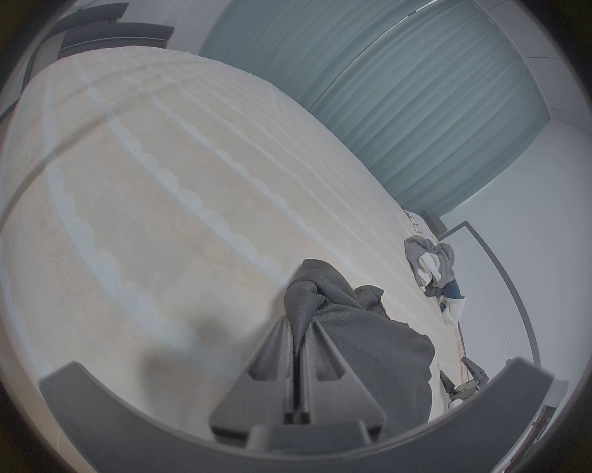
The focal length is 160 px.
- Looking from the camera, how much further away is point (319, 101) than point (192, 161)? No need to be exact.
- 1.03 m
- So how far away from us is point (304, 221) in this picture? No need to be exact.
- 0.19 m
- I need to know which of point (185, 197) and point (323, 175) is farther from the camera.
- point (323, 175)
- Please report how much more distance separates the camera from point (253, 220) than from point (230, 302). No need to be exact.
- 0.05 m
